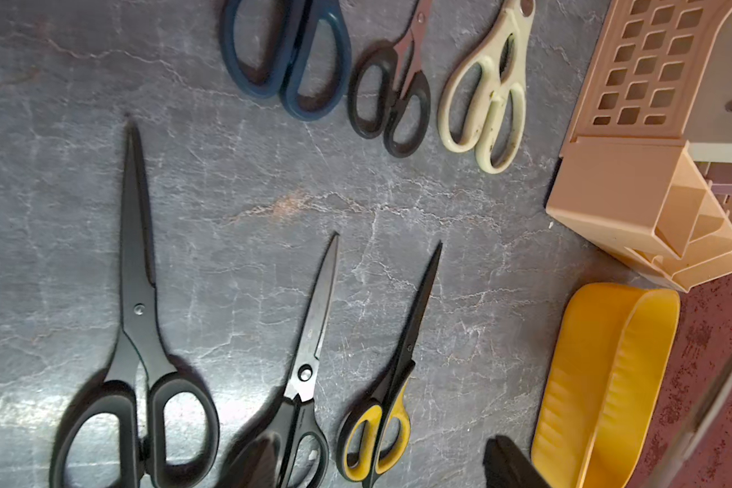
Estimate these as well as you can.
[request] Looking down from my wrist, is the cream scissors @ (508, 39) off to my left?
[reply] nope
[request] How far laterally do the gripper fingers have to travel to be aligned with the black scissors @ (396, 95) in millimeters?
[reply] right 11 mm
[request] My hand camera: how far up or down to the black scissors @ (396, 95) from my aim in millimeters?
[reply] up 58 mm
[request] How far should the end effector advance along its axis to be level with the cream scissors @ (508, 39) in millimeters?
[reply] 251 mm
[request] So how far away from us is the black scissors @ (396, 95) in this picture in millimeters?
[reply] 233 mm
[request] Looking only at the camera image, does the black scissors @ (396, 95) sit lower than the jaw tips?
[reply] nope
